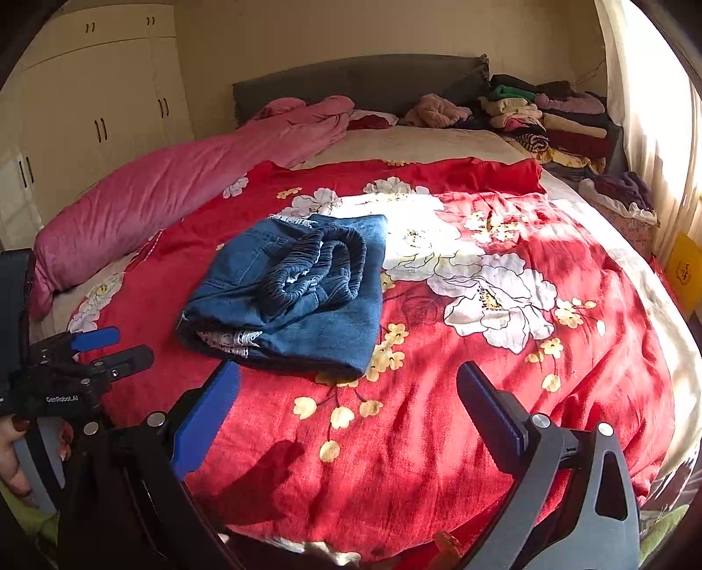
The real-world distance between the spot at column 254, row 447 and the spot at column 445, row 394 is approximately 0.151 m.
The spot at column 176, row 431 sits 0.058 m from the camera.
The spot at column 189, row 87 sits 1.908 m from the camera.
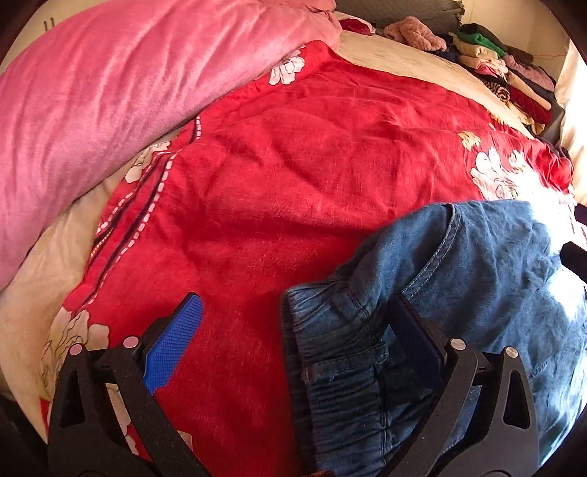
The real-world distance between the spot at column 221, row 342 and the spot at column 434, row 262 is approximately 0.126 m.
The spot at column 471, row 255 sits 0.107 m from the camera.
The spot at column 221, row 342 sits 0.106 m from the camera.
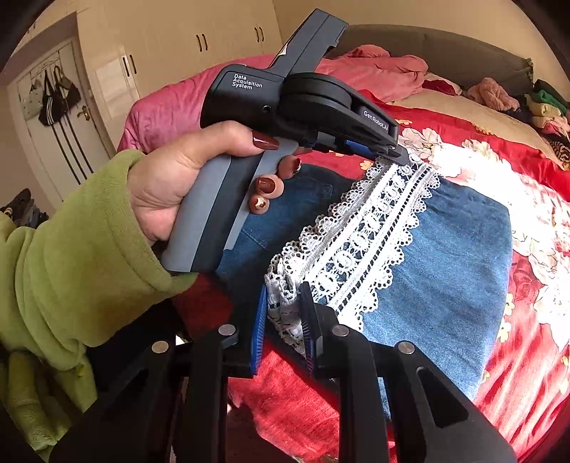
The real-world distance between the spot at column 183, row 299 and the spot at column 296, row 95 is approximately 0.223 m.
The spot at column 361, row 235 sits 0.158 m from the camera.
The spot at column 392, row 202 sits 0.173 m from the camera.
